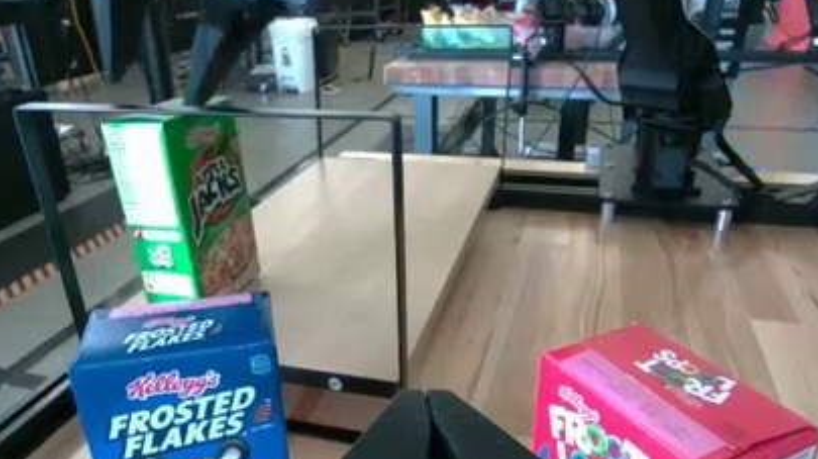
Prompt: If the camera pans right, does the green cereal box near <172, 152> leave the frame later or earlier than whatever is at the centre right now?
Response: earlier

Prompt: Is a right pan the correct fix for the blue cereal box near <176, 385> being off-centre?
Response: no

Prompt: Suppose a toy car drives from the blue cereal box near <176, 385> straight to the photo's right side. Does it have to cross the middle of the photo?
Response: yes

